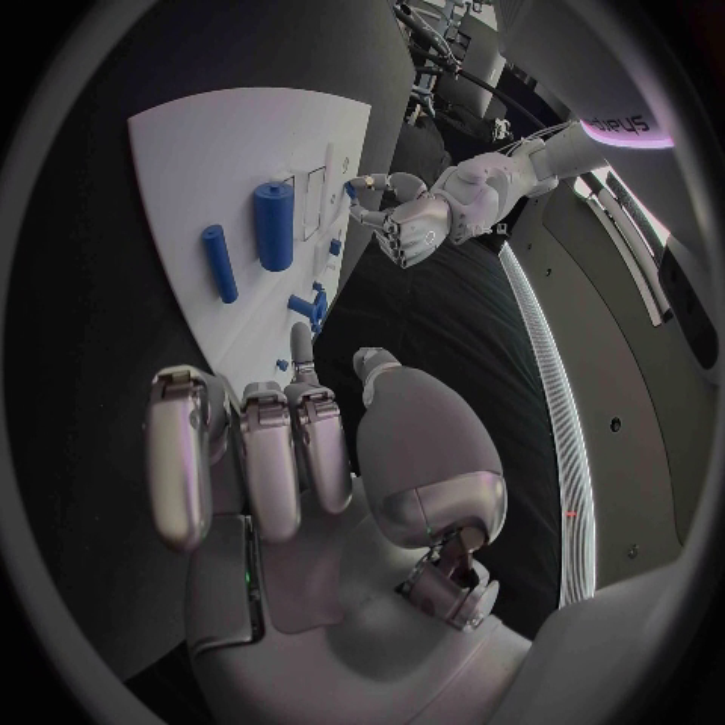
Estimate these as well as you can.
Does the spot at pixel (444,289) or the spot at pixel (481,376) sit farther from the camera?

the spot at pixel (444,289)

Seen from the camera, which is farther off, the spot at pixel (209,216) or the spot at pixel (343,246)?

the spot at pixel (343,246)

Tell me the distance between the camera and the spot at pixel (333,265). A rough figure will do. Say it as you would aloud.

forty-two centimetres

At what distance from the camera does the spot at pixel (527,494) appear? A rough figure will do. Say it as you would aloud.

ninety centimetres

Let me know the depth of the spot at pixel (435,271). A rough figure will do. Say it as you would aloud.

one hundred sixty-seven centimetres

